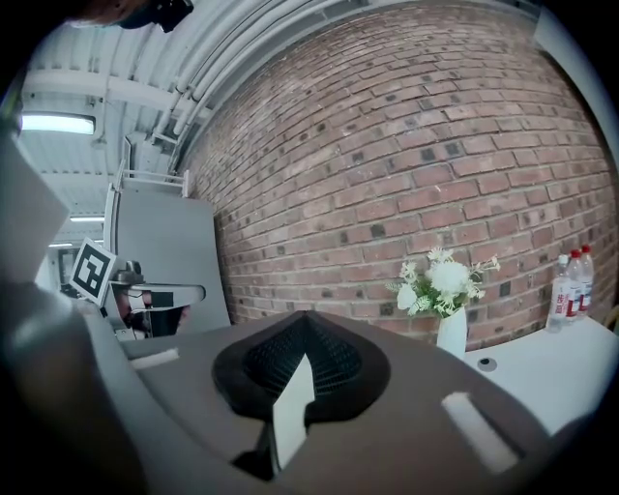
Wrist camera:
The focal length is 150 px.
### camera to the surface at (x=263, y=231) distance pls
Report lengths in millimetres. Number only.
621

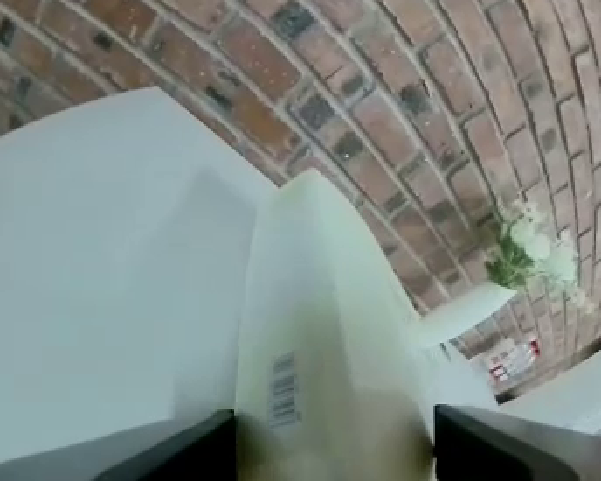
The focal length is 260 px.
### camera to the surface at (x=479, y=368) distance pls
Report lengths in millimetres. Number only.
656

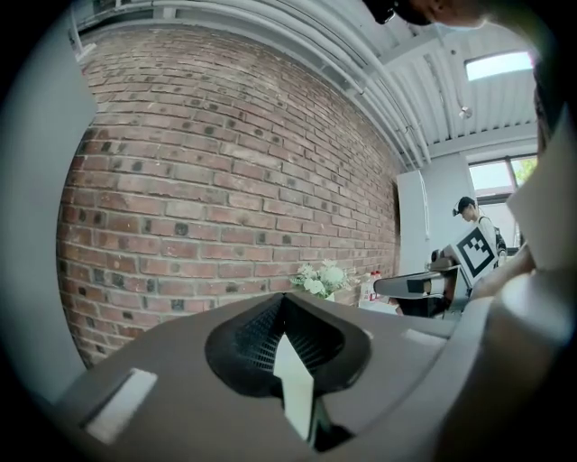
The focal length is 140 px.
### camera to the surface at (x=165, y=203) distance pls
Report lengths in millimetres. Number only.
320

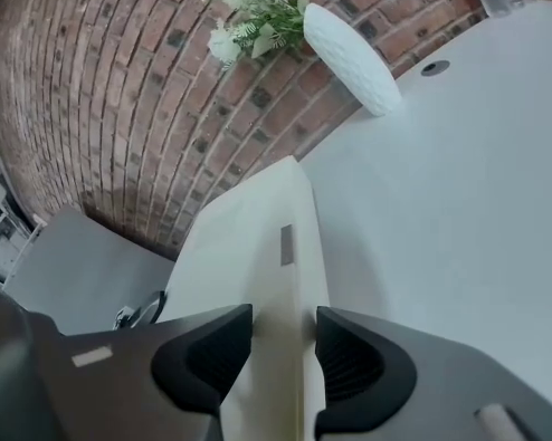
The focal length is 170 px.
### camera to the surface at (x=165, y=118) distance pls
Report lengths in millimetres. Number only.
350

